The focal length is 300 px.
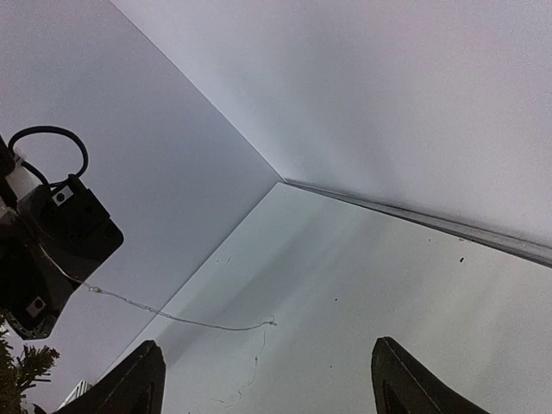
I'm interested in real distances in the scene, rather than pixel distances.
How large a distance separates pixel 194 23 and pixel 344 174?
0.31 m

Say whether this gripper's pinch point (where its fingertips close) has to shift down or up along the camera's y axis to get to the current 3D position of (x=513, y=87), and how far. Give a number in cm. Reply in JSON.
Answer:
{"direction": "up", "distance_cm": 12.3}

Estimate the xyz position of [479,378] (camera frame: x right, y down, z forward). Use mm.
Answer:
(150, 122, 152)

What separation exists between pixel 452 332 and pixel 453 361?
0.085ft

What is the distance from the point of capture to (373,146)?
303 mm

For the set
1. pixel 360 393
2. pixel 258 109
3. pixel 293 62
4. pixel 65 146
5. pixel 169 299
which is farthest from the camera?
pixel 169 299

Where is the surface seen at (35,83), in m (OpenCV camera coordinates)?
(-0.490, -0.260, 0.448)

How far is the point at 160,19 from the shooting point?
1.339 ft

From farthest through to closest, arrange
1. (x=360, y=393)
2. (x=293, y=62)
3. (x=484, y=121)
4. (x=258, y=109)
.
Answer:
(x=258, y=109)
(x=293, y=62)
(x=360, y=393)
(x=484, y=121)

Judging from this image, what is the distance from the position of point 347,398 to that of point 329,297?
0.13 m

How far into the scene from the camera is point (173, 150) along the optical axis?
59.1cm

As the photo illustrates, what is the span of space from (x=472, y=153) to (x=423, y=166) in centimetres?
6.7

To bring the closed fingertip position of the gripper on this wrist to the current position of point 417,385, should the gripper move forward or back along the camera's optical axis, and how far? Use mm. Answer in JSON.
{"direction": "back", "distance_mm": 32}

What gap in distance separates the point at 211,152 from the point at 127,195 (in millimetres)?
203

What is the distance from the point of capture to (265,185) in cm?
68.3

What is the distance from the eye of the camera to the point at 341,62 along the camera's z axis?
23.2 cm

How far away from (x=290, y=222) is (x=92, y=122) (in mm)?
443

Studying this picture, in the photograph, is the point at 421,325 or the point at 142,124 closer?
the point at 421,325

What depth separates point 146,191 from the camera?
1.916 ft

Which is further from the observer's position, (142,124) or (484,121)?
(142,124)

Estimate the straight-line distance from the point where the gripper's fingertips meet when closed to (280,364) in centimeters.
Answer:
23.7

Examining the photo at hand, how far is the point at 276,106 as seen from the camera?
1.313ft

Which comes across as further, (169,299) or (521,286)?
(169,299)

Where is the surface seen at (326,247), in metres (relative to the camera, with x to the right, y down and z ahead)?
(0.076, 0.053, 0.393)

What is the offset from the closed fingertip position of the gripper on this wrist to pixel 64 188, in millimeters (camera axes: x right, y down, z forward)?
(-147, -66, 84)

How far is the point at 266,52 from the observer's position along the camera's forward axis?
299 mm

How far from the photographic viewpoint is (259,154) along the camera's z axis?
664 mm
